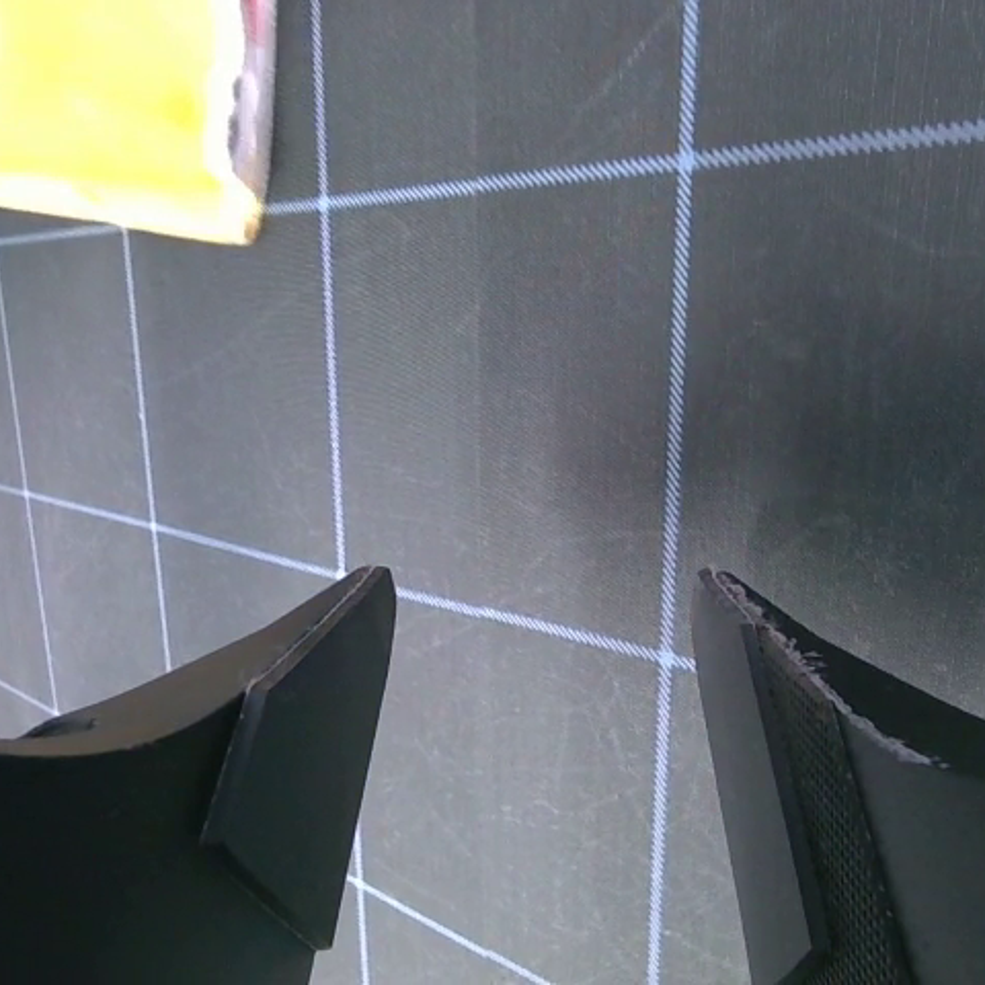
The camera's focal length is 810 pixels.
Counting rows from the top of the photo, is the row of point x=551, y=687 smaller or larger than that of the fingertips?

larger

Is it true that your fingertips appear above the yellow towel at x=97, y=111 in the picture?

no

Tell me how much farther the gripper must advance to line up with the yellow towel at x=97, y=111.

17.5 centimetres

